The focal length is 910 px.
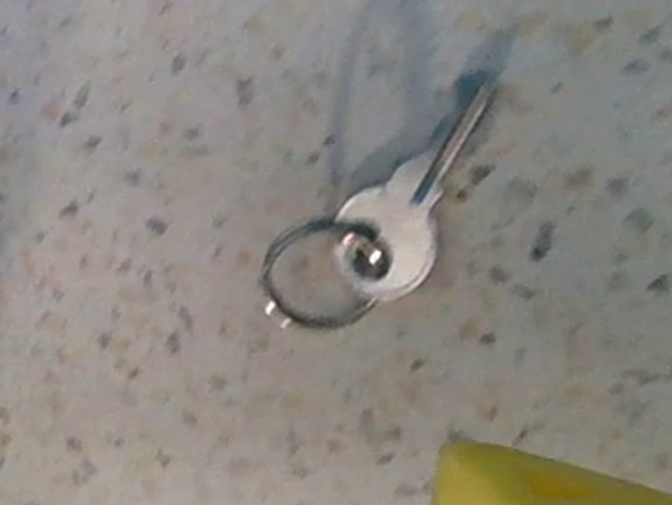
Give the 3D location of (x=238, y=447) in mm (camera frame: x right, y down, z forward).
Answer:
(-14, 27, 130)

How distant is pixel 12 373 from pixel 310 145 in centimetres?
6.0

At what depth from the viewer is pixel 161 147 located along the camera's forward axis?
123 millimetres

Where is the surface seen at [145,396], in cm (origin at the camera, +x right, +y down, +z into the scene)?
(-2.8, 2.1, 13.2)

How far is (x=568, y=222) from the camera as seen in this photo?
0.370 feet

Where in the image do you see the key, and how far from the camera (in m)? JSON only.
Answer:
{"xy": [391, 231], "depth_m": 0.118}

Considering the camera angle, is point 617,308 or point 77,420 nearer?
point 617,308

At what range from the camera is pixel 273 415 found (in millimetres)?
128

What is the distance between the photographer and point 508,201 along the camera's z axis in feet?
0.374

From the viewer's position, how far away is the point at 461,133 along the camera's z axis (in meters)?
0.113

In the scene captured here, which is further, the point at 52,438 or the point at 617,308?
the point at 52,438

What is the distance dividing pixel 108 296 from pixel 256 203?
27 mm

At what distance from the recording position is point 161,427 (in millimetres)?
133

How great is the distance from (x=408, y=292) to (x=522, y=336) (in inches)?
0.57

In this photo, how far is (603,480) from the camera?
0.289 ft

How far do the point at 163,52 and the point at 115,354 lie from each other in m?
0.045

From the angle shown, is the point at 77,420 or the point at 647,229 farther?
the point at 77,420

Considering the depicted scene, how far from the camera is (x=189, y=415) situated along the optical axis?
0.131 metres
